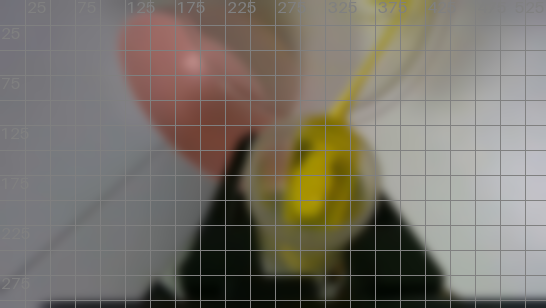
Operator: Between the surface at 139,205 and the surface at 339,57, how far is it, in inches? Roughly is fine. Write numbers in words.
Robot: fourteen inches
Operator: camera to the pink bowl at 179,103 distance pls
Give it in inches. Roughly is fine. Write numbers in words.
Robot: ten inches
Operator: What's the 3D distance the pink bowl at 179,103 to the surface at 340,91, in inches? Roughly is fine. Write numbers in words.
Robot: six inches
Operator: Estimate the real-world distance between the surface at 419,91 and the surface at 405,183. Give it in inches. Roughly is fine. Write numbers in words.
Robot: four inches
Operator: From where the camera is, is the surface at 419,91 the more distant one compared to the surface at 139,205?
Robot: no
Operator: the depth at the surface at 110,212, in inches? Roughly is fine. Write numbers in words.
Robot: fourteen inches
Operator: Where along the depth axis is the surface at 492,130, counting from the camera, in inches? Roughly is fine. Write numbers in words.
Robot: seven inches
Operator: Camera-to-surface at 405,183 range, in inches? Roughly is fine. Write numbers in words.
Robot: ten inches
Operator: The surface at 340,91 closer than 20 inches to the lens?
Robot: yes
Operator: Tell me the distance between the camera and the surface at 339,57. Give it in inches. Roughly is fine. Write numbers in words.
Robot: eight inches
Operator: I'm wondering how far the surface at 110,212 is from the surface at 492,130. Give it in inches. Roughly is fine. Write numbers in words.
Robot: sixteen inches
